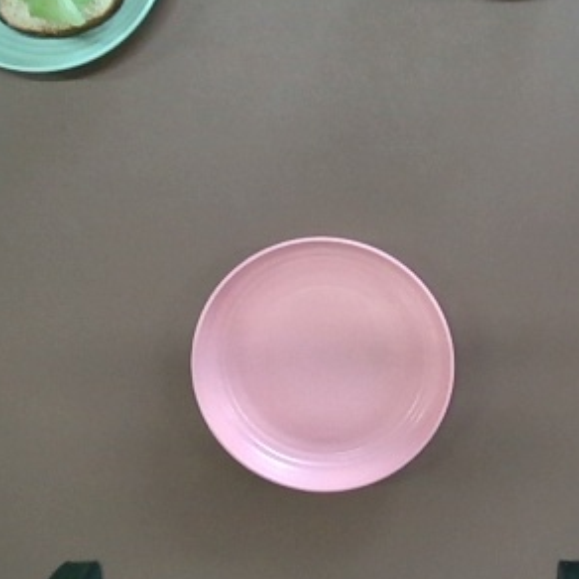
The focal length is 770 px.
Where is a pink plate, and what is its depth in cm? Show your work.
Position in the image: (324, 353)
Edge pixels: (193, 364), (453, 364)
Size in pixels = 453 - 193 = 260 px
True size ~ 19.8 cm
Depth = focal length * true size / size in pixels = 770 * 19.8 / 260 = 58.6 cm
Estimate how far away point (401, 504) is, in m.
0.625
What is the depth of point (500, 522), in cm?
62.7
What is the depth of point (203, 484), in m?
0.623
